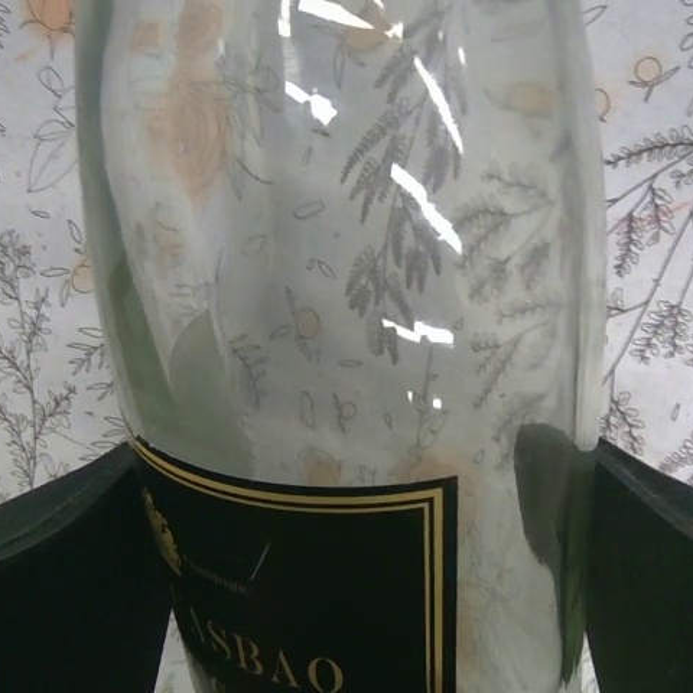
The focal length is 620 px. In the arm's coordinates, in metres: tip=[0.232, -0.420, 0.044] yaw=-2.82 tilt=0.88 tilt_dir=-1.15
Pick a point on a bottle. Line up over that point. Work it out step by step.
Bottle: pixel (325, 94)
Where the gripper would land: (380, 431)
Gap right in the image: about -0.020 m
Gap up in the image: about 0.094 m
Image right, in the arm's axes = (cos(yaw), sin(yaw)) = (cos(-2.82), sin(-2.82)) = (-0.949, -0.316)
Image up, in the arm's axes = (-sin(yaw), cos(yaw)) = (0.316, -0.949)
Move = gap right * image right + gap up * image up = -0.020 * (-0.949, -0.316) + 0.094 * (0.316, -0.949) = (0.049, -0.083) m
Goal = tip + move = (0.232, -0.420) + (0.049, -0.083) = (0.281, -0.503) m
Distance to move = sqrt(0.049^2 + (-0.083)^2) = 0.096 m
Lined up before moving (within 0.02 m)? 0.096 >= 0.02, so no
